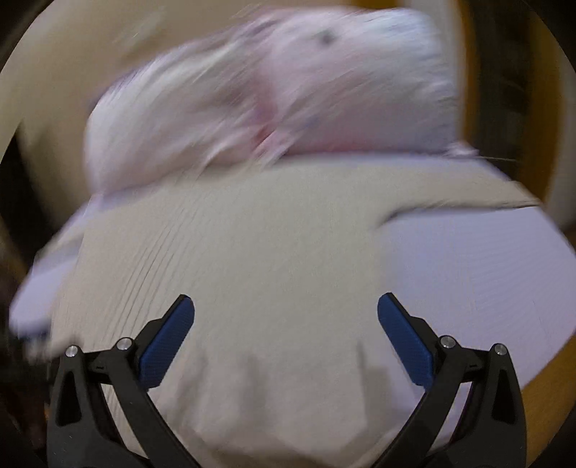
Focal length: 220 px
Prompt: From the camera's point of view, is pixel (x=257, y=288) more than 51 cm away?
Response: no

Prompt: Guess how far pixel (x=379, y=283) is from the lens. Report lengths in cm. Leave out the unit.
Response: 20.6

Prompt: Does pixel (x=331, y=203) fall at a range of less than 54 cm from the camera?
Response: yes

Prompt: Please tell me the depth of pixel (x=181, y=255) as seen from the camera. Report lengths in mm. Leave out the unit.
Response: 268

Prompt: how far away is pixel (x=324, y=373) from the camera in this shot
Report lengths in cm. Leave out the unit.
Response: 14.4

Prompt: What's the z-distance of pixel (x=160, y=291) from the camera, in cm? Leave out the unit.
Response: 22.2

